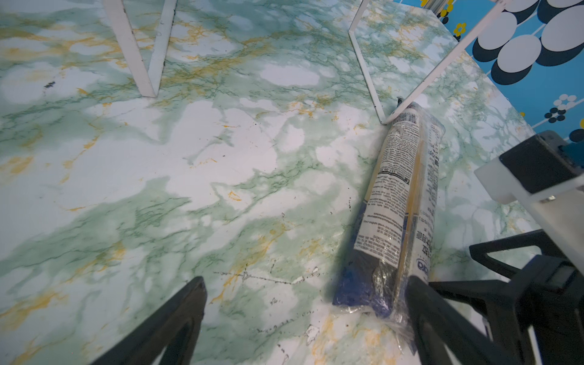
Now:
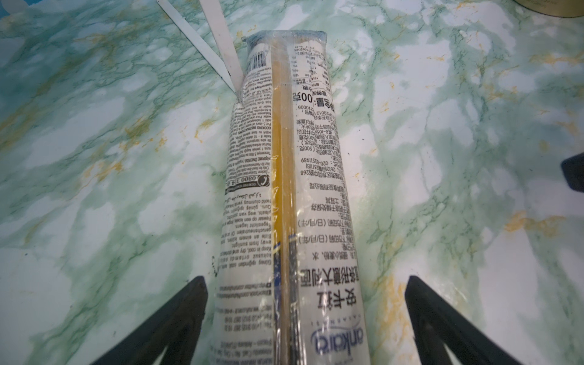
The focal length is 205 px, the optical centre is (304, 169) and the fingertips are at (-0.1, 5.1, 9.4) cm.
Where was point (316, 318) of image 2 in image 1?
[420, 254]
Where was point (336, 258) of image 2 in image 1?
[430, 238]
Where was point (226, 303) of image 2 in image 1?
[379, 221]
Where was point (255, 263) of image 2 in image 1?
[397, 213]
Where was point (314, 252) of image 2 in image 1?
[425, 228]
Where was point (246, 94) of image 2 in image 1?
[404, 131]
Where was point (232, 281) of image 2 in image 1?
[384, 213]
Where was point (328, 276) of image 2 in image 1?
[428, 242]
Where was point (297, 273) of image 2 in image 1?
[415, 231]
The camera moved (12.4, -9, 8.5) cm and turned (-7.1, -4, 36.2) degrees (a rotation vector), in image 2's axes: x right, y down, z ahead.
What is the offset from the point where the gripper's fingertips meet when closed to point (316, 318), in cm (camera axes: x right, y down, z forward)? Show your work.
Match in image 1: (420, 254)
Lens distortion: small
With the camera's turn undone = (420, 254) rotated by (7.1, 4, -36.2) degrees = (458, 140)
Shift in y = 140 − 318 = -178 px
Pixels from centre = 140 − 169 = -29 px
Depth = (focal length × move down − pixels from centre × move ahead) ÷ shift = (205 × (-9) − (-29) × 8.5) ÷ (-178) = (-1845 − (-246.5)) ÷ (-178) = -1598.5 ÷ (-178) = 9.0 cm
Right of the camera ≈ 0.5 cm
Down from the camera ≈ 6.1 cm
Offset = (right, down, depth) − fingertips = (0.5, 6.1, 9.0) − (-0.1, 5.1, 9.4) = (0.6, 1.0, -0.4) cm
Would closing now pinch that exact spot? yes
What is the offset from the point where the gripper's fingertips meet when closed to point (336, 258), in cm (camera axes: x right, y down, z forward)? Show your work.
Match in image 1: (430, 238)
Lens distortion: small
With the camera's turn undone = (430, 238) rotated by (7.1, 4, -36.2) degrees = (458, 121)
Shift in y = 121 − 258 = -137 px
Pixels from centre = 121 − 169 = -48 px
Depth = (focal length × move down − pixels from centre × move ahead) ÷ shift = (205 × (-9) − (-48) × 8.5) ÷ (-137) = (-1845 − (-408)) ÷ (-137) = -1437 ÷ (-137) = 10.5 cm
Right of the camera ≈ 1.6 cm
Down from the camera ≈ 4.3 cm
Offset = (right, down, depth) − fingertips = (1.6, 4.3, 10.5) − (-0.1, 5.1, 9.4) = (1.7, -0.8, 1.1) cm
Would closing now pinch that exact spot? maybe
